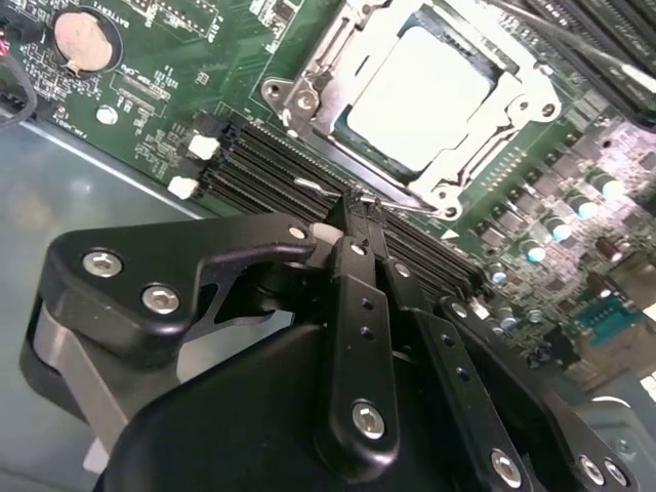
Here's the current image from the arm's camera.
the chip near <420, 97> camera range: 15 cm
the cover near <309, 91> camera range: 15 cm
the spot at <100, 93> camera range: 16 cm
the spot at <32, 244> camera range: 19 cm
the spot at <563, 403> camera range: 9 cm
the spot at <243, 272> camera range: 11 cm
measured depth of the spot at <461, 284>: 20 cm
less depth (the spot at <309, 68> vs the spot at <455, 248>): The spot at <309, 68>
